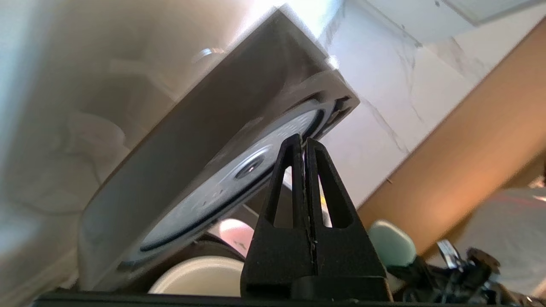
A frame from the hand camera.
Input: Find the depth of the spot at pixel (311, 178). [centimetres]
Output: Estimated at 10.6cm.
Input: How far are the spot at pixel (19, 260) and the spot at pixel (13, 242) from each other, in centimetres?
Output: My estimate is 3.4cm.
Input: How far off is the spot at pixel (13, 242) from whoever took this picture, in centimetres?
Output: It's about 26.6cm away.
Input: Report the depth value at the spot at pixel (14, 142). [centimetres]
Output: 21.5cm or so.
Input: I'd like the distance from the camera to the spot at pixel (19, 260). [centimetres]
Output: Maybe 28.6cm.
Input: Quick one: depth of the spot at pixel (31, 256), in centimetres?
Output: The camera is 29.6cm from the spot at pixel (31, 256).
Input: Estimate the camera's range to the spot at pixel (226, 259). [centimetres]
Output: About 40.5cm from the camera.
